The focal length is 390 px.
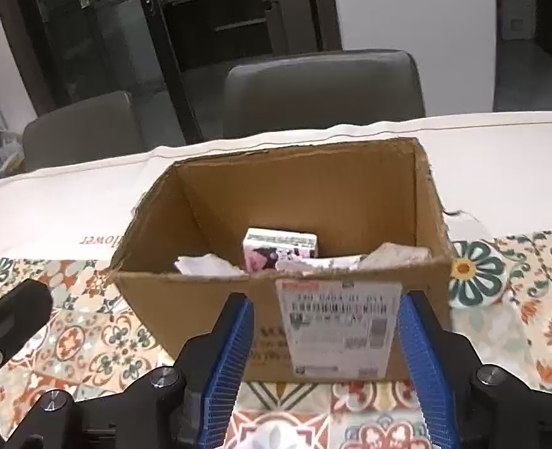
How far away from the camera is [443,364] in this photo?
0.286 feet

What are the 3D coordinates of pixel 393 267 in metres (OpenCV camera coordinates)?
(0.063, 0.024, 0.203)

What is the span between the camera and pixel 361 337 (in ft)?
0.821

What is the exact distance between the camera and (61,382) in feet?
1.215

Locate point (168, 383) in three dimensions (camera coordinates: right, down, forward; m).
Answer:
(-0.026, 0.037, 0.084)

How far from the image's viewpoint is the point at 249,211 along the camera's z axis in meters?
0.377

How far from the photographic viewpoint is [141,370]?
367mm

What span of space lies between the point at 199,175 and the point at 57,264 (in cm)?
33.7

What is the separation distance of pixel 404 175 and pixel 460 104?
1.270 metres

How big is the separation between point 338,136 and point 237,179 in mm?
311

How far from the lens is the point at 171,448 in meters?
0.071

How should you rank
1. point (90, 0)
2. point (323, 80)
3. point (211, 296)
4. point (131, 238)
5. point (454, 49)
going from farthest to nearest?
point (90, 0) → point (454, 49) → point (323, 80) → point (131, 238) → point (211, 296)

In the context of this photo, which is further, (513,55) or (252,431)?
(513,55)

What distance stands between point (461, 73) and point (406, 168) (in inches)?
48.20

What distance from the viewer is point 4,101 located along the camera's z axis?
1653 millimetres

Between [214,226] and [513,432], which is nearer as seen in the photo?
[513,432]

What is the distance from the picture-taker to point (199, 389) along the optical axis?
8.6 centimetres

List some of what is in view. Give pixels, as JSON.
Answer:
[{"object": "open cardboard box", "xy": [218, 295]}]
